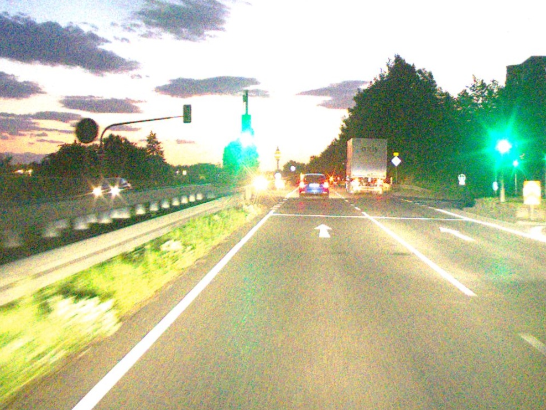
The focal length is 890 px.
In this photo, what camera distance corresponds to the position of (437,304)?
34.7ft

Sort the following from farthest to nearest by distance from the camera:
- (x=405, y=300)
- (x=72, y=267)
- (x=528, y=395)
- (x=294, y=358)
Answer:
(x=405, y=300) → (x=72, y=267) → (x=294, y=358) → (x=528, y=395)

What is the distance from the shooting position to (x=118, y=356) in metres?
7.46

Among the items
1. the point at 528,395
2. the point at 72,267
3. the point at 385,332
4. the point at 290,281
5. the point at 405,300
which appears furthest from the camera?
the point at 290,281

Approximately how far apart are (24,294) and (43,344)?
2.85 feet

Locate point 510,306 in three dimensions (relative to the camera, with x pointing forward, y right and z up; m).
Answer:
(10.39, 2.80, -1.14)

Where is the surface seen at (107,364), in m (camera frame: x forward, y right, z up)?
(7.19, -1.30, -1.19)

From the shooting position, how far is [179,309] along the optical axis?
10.0 metres

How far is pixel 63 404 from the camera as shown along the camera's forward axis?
5989mm

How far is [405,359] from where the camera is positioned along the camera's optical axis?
7471 millimetres

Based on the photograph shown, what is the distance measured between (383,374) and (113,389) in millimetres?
2054

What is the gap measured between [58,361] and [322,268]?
7.81 m

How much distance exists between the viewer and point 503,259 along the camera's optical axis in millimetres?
16219

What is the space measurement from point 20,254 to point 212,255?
7.31 metres

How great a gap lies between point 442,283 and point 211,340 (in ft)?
16.6

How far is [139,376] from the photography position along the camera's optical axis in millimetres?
6791

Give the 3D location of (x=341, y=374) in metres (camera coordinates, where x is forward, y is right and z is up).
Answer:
(6.87, 0.52, -1.23)

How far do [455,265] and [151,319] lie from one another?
7.32 meters

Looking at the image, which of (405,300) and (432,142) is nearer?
(405,300)

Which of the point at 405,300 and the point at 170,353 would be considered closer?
the point at 170,353

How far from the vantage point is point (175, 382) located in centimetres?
656

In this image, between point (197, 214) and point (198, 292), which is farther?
point (197, 214)

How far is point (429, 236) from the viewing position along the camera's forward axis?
858 inches
